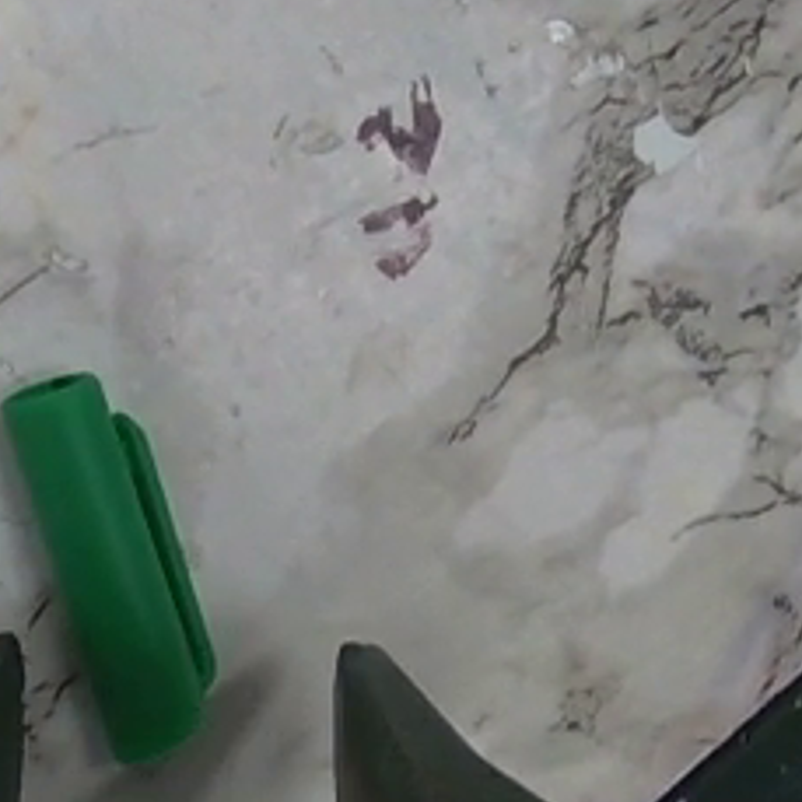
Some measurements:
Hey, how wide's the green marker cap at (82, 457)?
approx. 0.6 inches

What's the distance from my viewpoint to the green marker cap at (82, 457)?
approx. 5.7 inches

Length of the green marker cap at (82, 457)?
approx. 1.7 inches

